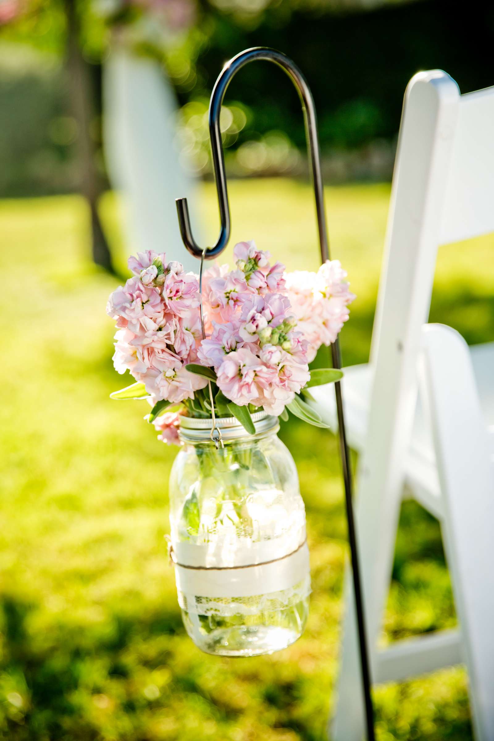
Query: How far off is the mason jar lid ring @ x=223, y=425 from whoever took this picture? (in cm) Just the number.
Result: 80.2
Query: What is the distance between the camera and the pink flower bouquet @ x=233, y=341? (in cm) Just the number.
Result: 76.2
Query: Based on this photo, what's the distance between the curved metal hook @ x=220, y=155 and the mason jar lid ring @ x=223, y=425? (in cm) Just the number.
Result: 20.2
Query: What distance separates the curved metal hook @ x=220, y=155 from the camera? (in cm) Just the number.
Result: 83.9
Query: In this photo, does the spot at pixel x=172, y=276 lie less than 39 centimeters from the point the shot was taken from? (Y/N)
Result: N.
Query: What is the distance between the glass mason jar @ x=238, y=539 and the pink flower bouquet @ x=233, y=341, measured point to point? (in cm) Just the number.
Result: 14.6
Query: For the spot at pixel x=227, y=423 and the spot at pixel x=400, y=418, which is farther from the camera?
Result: spot at pixel x=400, y=418
